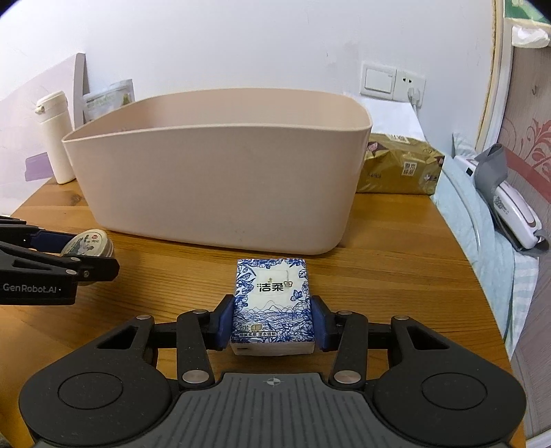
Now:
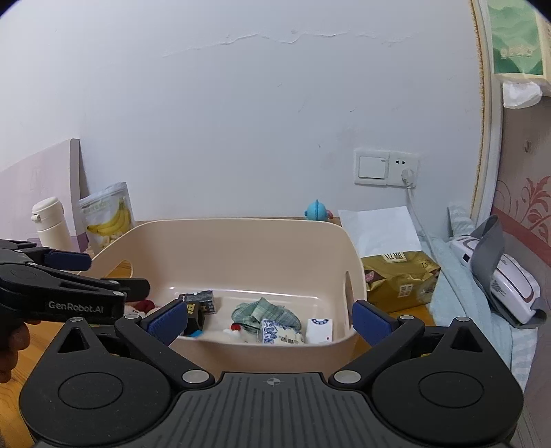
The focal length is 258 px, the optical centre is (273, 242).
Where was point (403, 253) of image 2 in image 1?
[407, 138]
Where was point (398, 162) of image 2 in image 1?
[405, 80]
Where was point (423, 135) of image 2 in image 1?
[431, 59]
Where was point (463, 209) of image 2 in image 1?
[468, 139]
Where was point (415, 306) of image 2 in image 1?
[417, 194]
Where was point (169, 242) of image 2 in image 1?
[172, 115]
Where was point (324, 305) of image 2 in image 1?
hidden
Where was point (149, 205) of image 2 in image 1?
hidden
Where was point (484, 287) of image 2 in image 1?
[487, 201]
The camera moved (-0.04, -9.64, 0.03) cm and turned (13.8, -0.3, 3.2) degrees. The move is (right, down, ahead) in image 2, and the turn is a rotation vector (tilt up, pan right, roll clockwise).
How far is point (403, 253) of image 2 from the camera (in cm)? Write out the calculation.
Match in image 1: (407, 138)
Lens distortion: too large to triangulate
Depth ~ 33.4 cm
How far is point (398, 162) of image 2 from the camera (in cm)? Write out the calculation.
Match in image 1: (405, 80)
Lens distortion: too large to triangulate
Depth ~ 56.6 cm
